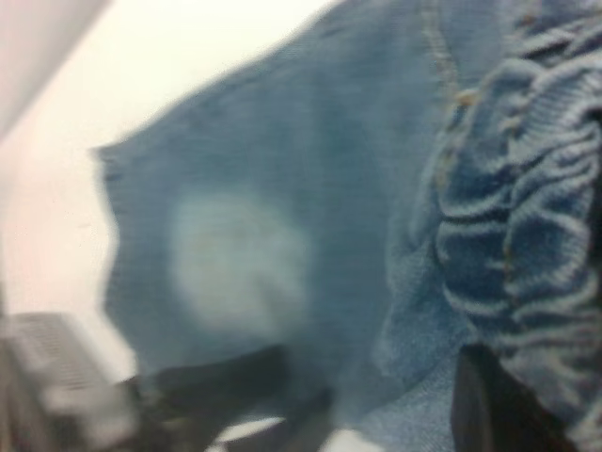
What's the depth of the spot at pixel (100, 44) in this frame (cm)? Just the number. 56.9
The spot at pixel (580, 409) and the spot at pixel (132, 98): which is further from the camera? spot at pixel (132, 98)
Tell me the distance from the viewpoint to the spot at pixel (83, 75). Answer in cm. Just the number. 61.0
So how much further back is the spot at pixel (23, 171) than the spot at pixel (478, 411), then (cm)? Just the number. 70.1
Measure the spot at pixel (580, 409) to the spot at pixel (478, 411), straight line. Answer in cm. Just the number. 2.0
how far away is the spot at pixel (51, 164) from the camera in this shot
Answer in cm. Just the number. 70.5
